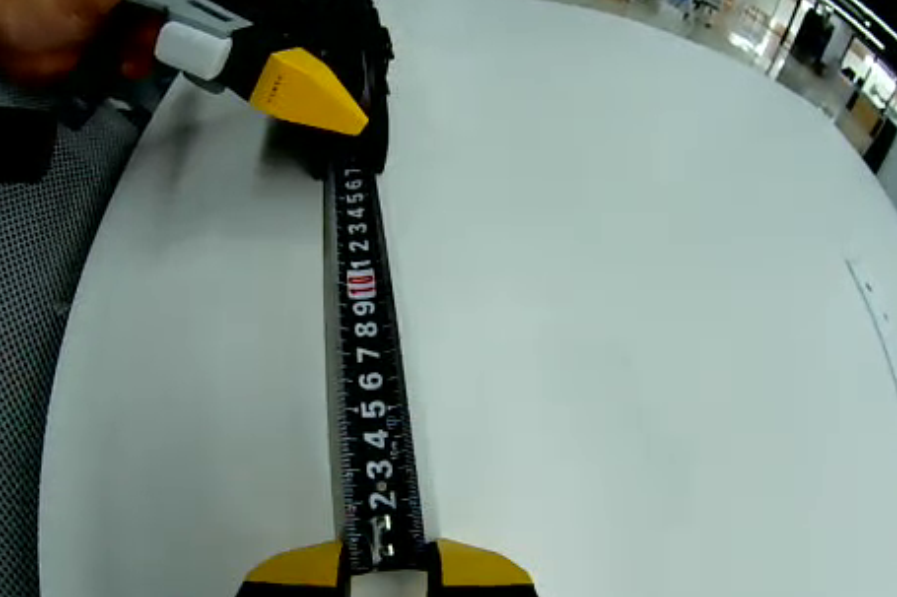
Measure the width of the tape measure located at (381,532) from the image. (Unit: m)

0.022

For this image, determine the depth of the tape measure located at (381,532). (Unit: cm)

10.8

